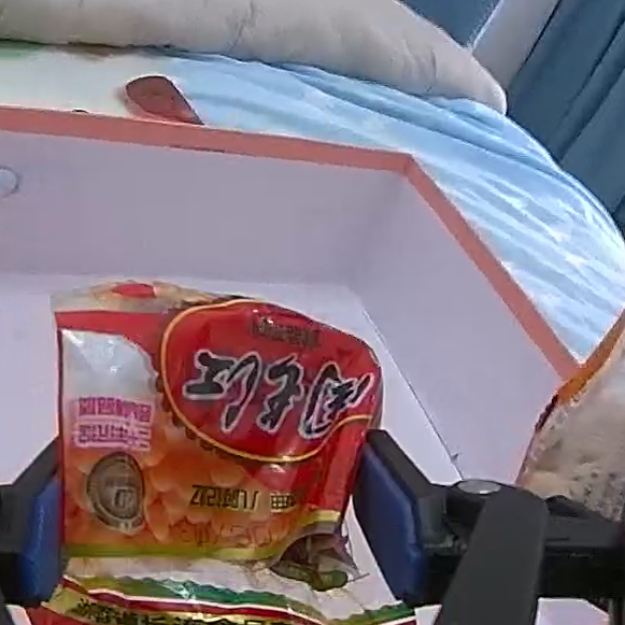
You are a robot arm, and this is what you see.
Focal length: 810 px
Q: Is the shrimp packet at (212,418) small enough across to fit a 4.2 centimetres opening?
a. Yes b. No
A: b
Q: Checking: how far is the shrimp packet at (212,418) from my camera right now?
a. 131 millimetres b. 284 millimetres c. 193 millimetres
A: a
